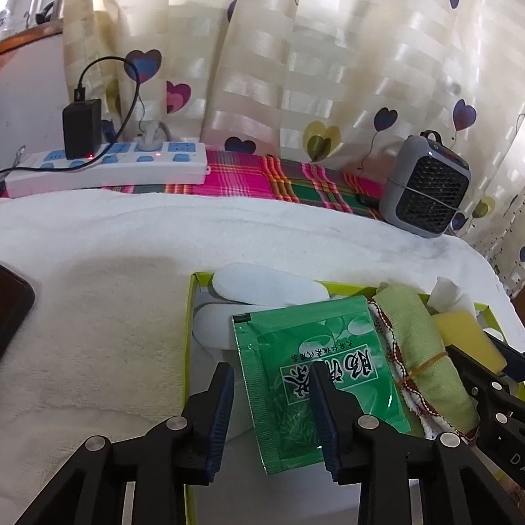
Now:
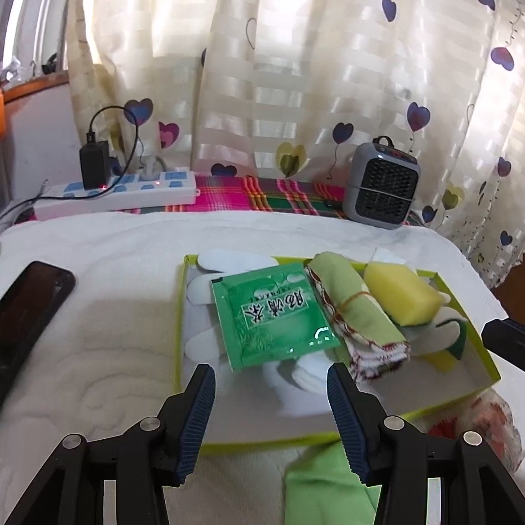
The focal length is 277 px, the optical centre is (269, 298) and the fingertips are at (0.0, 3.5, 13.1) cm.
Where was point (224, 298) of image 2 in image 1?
[253, 350]
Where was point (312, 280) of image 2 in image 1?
[380, 325]
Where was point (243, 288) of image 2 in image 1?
[283, 338]
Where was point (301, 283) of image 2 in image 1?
[368, 338]
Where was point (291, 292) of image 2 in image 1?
[354, 351]
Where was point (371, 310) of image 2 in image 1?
[454, 380]
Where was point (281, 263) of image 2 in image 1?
[333, 296]
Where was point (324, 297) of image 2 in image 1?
[395, 352]
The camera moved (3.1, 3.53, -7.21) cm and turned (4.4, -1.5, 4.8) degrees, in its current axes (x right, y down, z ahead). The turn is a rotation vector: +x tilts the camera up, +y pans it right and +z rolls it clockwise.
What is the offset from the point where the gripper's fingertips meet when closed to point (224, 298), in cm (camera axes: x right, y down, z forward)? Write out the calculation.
In image 1: (253, 350)
Lens distortion: small
Corrected for the turn = (253, 350) rotated by (-4.4, 1.5, -4.8) degrees = (265, 373)
Shift in y = 373 - 298 = 75 px
Pixels from centre = 373 - 298 = 75 px
Depth = (focal length * move down - pixels from centre * move ahead) / shift = (277 * 3.53 - 75 * (-7.21)) / 75 = (977.81 - (-540.75)) / 75 = 1518.56 / 75 = 20.2 cm
Right of the camera = (x - centre x) * depth / focal length = (224 - 269) * 20.2 / 277 = -3.3 cm
Down from the camera = (y - centre y) * depth / focal length = (298 - 298) * 20.2 / 277 = 0.0 cm
From the fingertips = (right, down, depth) - fingertips = (-3.3, 0.0, 20.2) - (0.0, 3.5, 13.1) = (-3.3, -3.5, 7.1) cm
If I closed now, would that point be between the fingertips? no
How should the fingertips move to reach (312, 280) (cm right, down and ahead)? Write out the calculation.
In image 1: (380, 325)
Lens distortion: small
Corrected for the turn = (380, 325) rotated by (-4.4, 1.5, -4.8) degrees = (392, 337)
Shift in x = 392 - 312 = 80 px
Pixels from centre = 392 - 269 = 123 px
Depth = (focal length * move right - pixels from centre * move ahead) / shift = (277 * 3.1 - 123 * (-7.21)) / 80 = (858.7 - (-886.83)) / 80 = 1745.53 / 80 = 21.8 cm
Right of the camera = (x - centre x) * depth / focal length = (312 - 269) * 21.8 / 277 = 3.4 cm
Down from the camera = (y - centre y) * depth / focal length = (280 - 298) * 21.8 / 277 = -1.4 cm
From the fingertips = (right, down, depth) - fingertips = (3.4, -1.4, 21.8) - (0.0, 3.5, 13.1) = (3.4, -4.9, 8.7) cm
If I closed now, would that point be between the fingertips? no
